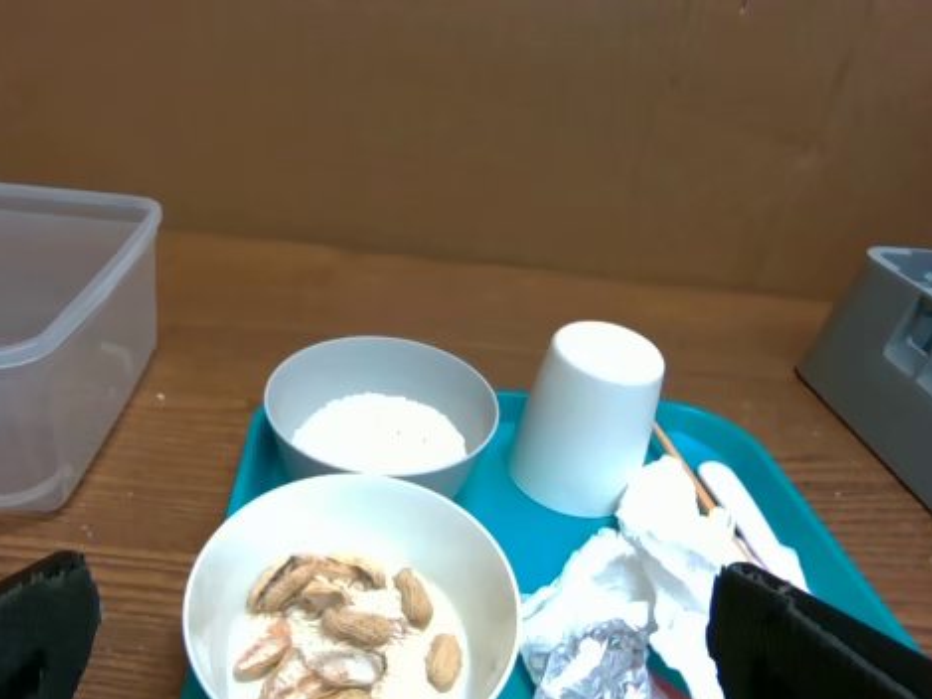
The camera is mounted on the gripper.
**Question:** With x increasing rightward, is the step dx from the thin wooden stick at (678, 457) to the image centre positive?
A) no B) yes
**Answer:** A)

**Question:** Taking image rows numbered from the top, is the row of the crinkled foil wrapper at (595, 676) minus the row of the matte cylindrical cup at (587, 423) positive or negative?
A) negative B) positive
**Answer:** B)

